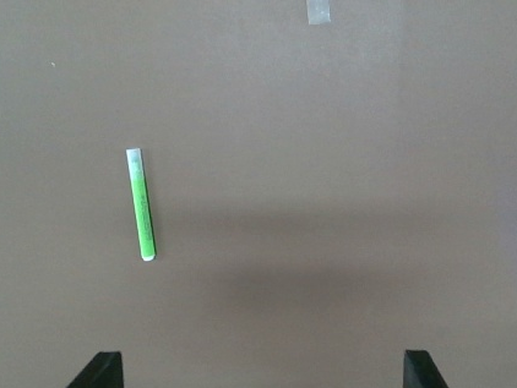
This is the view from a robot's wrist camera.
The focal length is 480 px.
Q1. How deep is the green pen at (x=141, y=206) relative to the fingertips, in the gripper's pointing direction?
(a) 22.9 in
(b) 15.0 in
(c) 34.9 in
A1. (b) 15.0 in

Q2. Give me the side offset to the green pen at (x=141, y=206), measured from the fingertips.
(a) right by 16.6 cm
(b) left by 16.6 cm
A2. (b) left by 16.6 cm

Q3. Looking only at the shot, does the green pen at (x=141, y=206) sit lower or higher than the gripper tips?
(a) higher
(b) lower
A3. (a) higher

